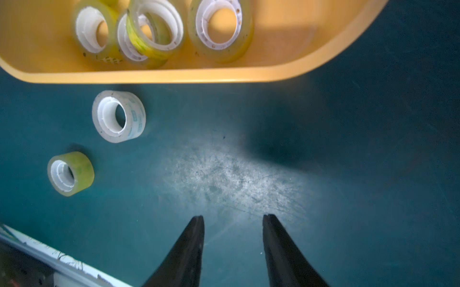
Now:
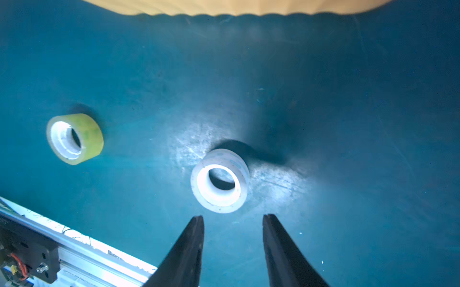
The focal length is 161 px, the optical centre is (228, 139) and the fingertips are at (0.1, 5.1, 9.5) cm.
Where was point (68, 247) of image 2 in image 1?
[63, 272]
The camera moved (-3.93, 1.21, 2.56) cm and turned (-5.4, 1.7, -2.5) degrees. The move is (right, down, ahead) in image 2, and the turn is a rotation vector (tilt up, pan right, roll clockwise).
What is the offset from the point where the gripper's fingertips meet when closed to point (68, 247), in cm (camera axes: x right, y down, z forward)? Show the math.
In image 1: (63, 272)
Lens distortion: small
Corrected for the turn = (63, 272) rotated by (5.4, -1.7, 2.5) degrees = (60, 245)
Disparity in x = 60 - 68 = -8 px, too small to triangulate
Depth ≈ 21.5 cm
Right of the camera ≈ -21.4 cm
Down from the camera ≈ 13.4 cm
Offset = (right, down, depth) - fingertips = (-21.4, 13.4, 21.5) - (0.1, 5.1, 9.5) = (-21.5, 8.3, 12.0) cm
Would closing now pinch that exact spot? no
